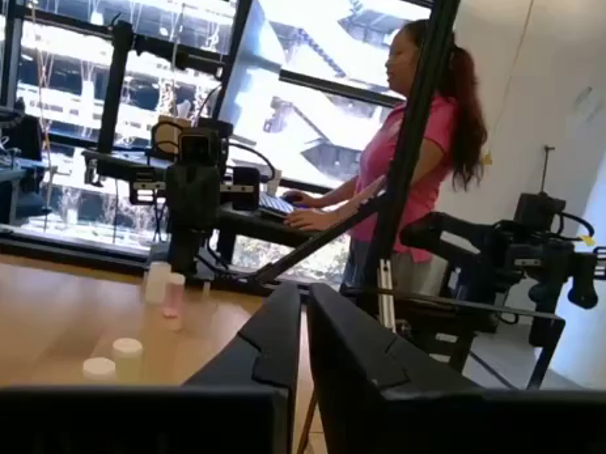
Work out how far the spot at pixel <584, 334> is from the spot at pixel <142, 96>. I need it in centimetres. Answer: 291.9 centimetres
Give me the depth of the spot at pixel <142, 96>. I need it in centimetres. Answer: 200.2 centimetres
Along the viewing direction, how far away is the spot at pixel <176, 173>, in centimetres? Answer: 56.4 centimetres
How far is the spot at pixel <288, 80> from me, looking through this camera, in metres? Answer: 2.215 metres
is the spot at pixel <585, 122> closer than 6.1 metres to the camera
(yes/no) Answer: yes
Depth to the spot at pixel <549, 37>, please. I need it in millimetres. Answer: 2564 millimetres
